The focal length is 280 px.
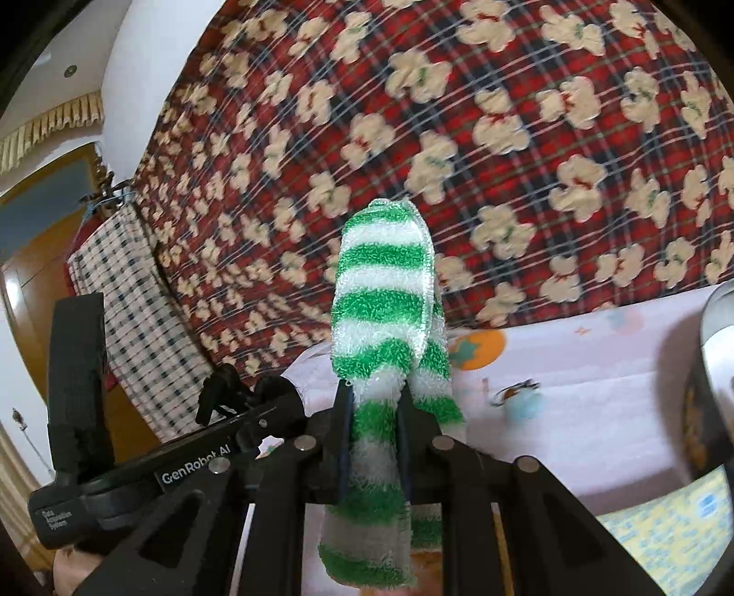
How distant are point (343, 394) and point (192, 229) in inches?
28.27

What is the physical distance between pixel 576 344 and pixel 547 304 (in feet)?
0.235

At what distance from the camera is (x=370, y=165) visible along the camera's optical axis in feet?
1.042

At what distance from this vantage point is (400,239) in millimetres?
138

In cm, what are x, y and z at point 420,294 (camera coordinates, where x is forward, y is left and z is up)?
(12.8, -2.3, 1.0)

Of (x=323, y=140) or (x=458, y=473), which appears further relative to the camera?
(x=323, y=140)

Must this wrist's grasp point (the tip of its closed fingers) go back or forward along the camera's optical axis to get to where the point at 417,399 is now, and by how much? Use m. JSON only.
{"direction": "back", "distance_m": 0.022}

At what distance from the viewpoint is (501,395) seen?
28.2 centimetres

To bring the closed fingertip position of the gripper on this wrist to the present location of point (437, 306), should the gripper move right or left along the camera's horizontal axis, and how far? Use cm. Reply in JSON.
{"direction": "right", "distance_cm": 3.2}

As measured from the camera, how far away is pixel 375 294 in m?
0.129

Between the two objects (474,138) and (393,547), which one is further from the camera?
(474,138)

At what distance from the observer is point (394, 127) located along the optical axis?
274 mm

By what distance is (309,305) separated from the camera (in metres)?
0.544

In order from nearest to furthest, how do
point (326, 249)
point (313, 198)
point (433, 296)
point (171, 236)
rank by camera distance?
point (433, 296)
point (313, 198)
point (326, 249)
point (171, 236)

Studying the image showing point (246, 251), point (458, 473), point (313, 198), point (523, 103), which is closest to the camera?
point (458, 473)

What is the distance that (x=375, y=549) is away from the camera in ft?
0.223

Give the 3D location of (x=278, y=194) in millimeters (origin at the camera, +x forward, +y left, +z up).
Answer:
(407, 147, 196)

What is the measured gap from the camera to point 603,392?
20.0 cm

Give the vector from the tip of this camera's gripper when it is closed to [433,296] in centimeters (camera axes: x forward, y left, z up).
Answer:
(0.1, -2.9, 4.5)

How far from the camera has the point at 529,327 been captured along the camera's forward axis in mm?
355

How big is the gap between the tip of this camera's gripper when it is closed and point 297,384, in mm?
453

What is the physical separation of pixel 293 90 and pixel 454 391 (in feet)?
1.545

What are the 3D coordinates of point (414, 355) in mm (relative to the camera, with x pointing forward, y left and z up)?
(114, -18, -16)

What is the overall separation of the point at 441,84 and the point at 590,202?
20.6 cm

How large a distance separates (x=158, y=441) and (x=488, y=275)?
125.6 centimetres

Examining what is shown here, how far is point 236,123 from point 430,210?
38.7cm

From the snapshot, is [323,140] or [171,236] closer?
[323,140]
